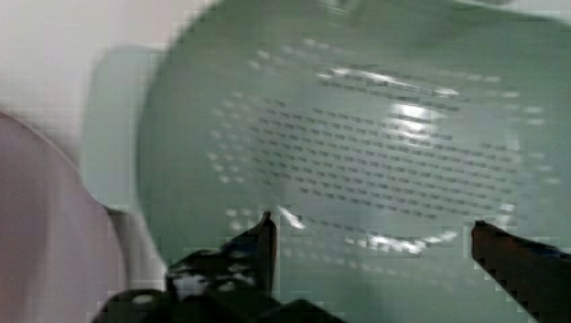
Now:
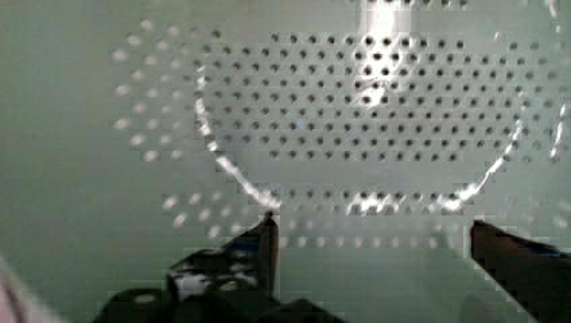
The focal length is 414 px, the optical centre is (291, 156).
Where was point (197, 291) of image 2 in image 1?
on the gripper
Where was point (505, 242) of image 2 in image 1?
on the gripper
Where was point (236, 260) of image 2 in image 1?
on the gripper
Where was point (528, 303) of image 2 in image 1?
on the gripper
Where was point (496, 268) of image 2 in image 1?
on the gripper
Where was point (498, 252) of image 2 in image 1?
on the gripper
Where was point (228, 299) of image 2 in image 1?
on the gripper
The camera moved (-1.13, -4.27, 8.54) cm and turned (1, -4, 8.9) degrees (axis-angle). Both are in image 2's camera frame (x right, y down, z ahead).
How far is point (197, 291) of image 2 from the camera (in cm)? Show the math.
Match in image 1: it moves with the camera, so can't triangulate
Depth ≈ 10.2 cm
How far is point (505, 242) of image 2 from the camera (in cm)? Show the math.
Match in image 1: it moves with the camera, so can't triangulate
Depth ≈ 14.5 cm
